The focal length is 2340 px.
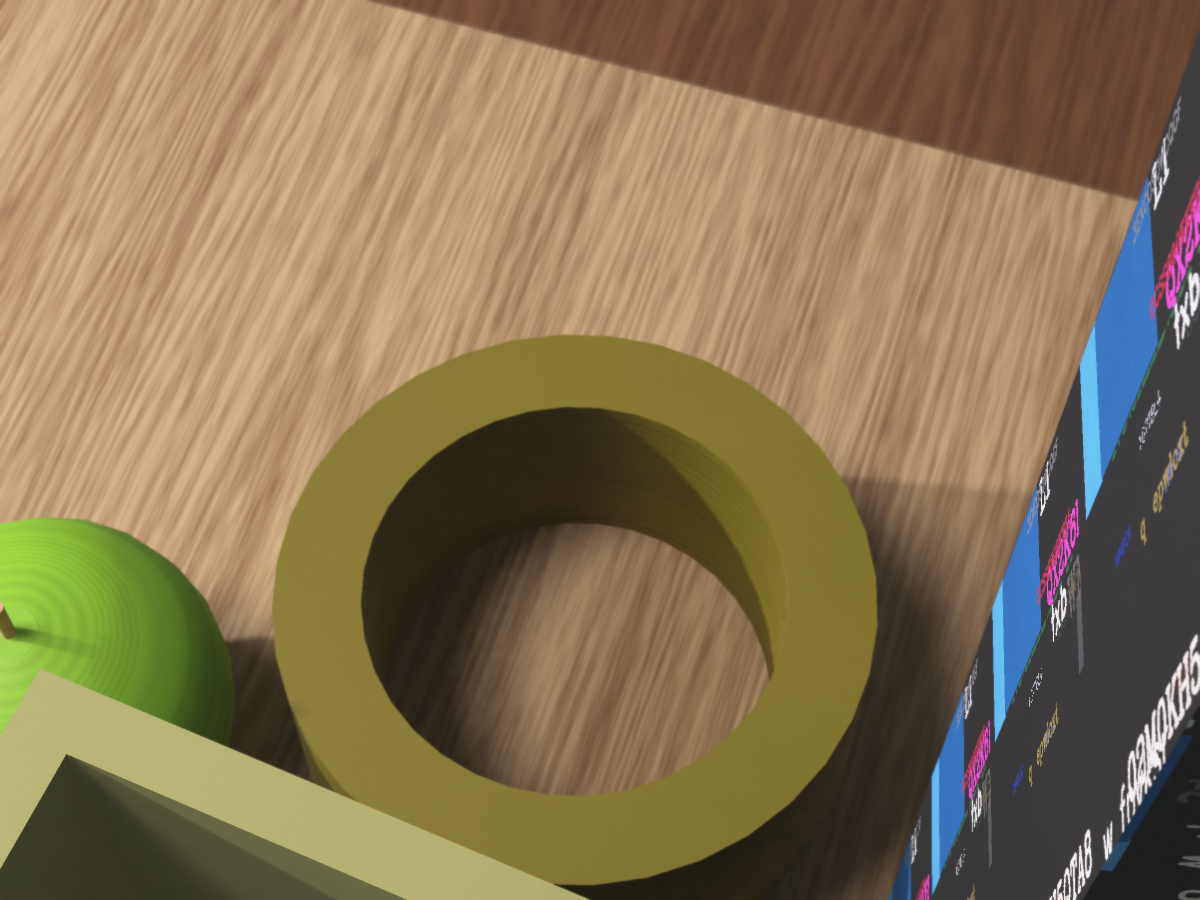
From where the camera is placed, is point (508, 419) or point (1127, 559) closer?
point (1127, 559)

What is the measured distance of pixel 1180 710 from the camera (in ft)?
0.67

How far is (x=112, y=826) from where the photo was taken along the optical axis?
0.958 ft

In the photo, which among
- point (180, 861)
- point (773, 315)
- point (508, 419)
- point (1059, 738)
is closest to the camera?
point (1059, 738)

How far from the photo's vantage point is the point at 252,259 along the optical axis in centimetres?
50.7

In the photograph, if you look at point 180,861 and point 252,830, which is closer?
point 252,830

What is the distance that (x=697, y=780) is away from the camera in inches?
15.72

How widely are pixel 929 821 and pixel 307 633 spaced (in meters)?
0.11

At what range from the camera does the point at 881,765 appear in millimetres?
452

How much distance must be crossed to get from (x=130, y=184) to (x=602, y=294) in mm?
108

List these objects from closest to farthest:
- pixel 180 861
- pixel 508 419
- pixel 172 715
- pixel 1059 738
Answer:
pixel 1059 738, pixel 180 861, pixel 172 715, pixel 508 419

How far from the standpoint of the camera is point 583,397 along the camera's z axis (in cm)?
43.5

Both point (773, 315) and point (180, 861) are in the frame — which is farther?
point (773, 315)

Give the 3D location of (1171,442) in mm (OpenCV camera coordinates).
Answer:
(52, -1, 214)

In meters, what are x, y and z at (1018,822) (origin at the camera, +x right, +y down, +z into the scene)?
(0.052, 0.046, 0.289)

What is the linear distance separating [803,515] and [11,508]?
0.17 m

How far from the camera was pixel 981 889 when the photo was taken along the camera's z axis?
1.041 feet

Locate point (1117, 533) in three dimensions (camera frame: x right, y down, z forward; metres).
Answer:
(0.052, 0.008, 0.237)

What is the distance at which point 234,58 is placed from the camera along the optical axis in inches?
20.96

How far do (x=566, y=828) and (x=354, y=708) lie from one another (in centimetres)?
4.3

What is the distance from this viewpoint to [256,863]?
0.911ft

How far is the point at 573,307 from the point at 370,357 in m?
0.04
